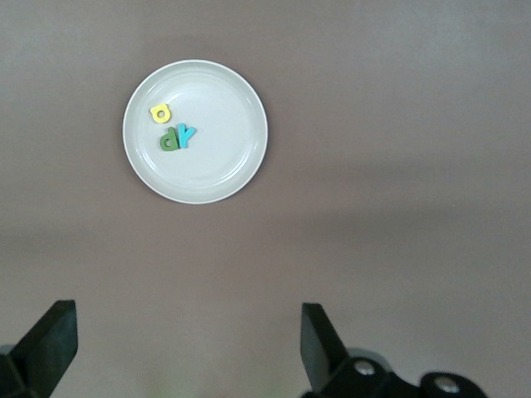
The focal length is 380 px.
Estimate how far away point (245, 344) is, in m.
0.62
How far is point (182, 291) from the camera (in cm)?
60.4
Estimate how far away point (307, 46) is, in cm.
52.3
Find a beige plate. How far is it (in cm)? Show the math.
Location: (229, 176)
Edges: (122, 132), (267, 132)
Span in the image = 267 - 122 = 145 px
True span ≈ 19.9 cm
Depth = focal length · true span / span in the image = 380 · 19.9 / 145 = 52.2 cm
